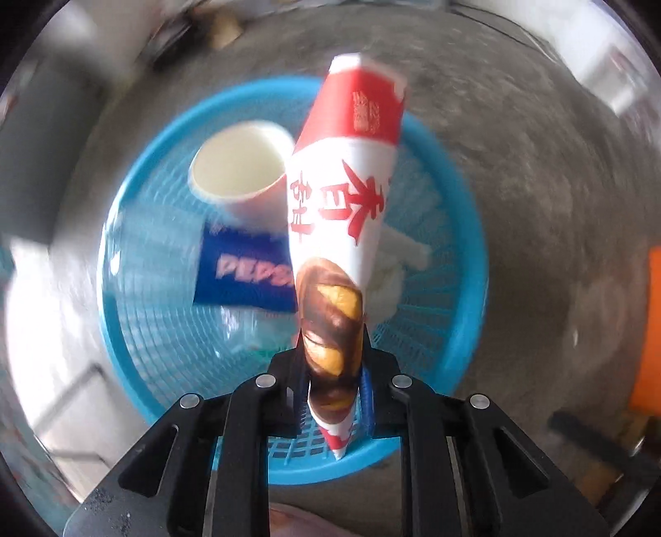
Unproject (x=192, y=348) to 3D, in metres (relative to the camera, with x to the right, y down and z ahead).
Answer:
(-0.122, 0.064, 0.181)

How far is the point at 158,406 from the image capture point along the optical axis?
124 millimetres

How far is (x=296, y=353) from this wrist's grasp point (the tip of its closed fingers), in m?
0.04

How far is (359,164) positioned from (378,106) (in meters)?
0.02

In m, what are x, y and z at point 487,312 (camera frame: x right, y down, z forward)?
(0.218, 0.060, 0.321)

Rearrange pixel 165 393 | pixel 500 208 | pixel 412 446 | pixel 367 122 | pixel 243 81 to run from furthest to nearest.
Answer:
pixel 243 81
pixel 500 208
pixel 165 393
pixel 367 122
pixel 412 446

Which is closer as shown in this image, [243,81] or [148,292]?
[148,292]

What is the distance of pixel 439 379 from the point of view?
0.368ft

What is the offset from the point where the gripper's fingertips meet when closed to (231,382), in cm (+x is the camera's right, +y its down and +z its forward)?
(-8.7, 5.4, 5.1)

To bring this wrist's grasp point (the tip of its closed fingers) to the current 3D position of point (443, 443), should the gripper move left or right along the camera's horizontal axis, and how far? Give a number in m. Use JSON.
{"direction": "right", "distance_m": 0.025}

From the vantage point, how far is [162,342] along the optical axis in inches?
6.41

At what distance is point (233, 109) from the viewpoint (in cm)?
15.4

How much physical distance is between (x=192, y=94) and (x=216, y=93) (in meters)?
0.08

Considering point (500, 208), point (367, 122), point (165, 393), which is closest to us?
point (367, 122)

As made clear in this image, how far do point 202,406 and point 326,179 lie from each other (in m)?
0.08

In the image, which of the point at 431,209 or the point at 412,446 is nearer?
the point at 412,446

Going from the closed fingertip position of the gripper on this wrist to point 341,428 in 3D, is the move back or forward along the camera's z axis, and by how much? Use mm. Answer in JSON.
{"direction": "back", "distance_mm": 37}

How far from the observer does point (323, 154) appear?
0.07 meters

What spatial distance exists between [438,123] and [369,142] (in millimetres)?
395

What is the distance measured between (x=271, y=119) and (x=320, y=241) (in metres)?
0.14

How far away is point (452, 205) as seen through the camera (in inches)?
5.10

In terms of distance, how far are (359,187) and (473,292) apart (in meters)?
0.09

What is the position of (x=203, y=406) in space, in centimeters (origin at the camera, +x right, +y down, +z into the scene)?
(-4.0, 4.1, 6.1)

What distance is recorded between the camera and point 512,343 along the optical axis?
1.022ft

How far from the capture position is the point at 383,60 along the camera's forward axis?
386 mm

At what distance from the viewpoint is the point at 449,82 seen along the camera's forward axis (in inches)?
14.49

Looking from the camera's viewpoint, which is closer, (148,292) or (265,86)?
(265,86)
